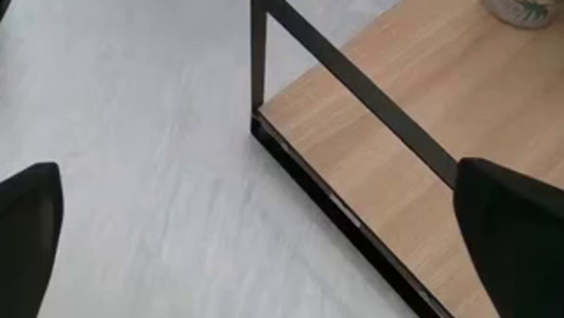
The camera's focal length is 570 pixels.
Question: Please tell me whether the point at [512, 175] or the point at [549, 7] is farther from the camera.
[A] the point at [549, 7]
[B] the point at [512, 175]
Answer: [A] the point at [549, 7]

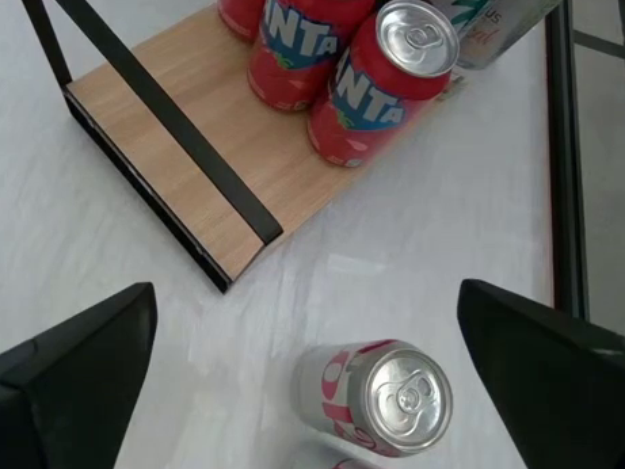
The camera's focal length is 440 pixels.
Question: Please tell me whether the point at [481, 288] or the point at [598, 115] is farther from the camera.
[A] the point at [598, 115]
[B] the point at [481, 288]
Answer: [A] the point at [598, 115]

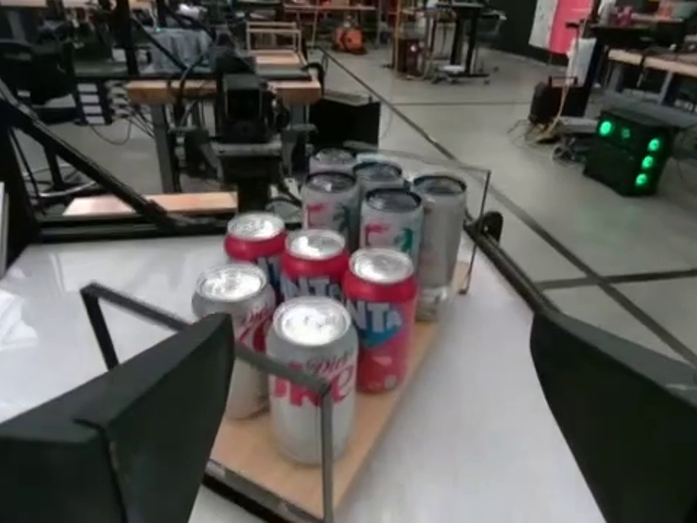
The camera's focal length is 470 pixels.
Question: Please tell me whether the point at [346, 223] or the point at [186, 356] is farther from the camera.
[A] the point at [186, 356]
[B] the point at [346, 223]
Answer: [B] the point at [346, 223]

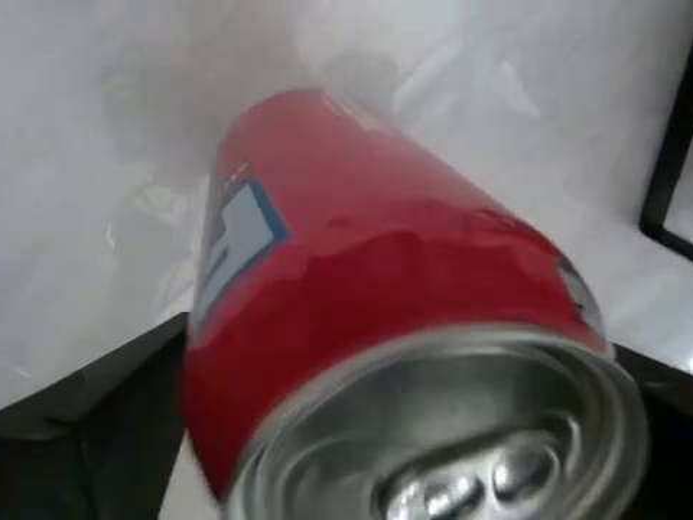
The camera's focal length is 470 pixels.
Question: Please tell me whether the point at [621, 207] or the point at [52, 132] is farther from the camera.
[A] the point at [52, 132]
[B] the point at [621, 207]
Answer: [B] the point at [621, 207]

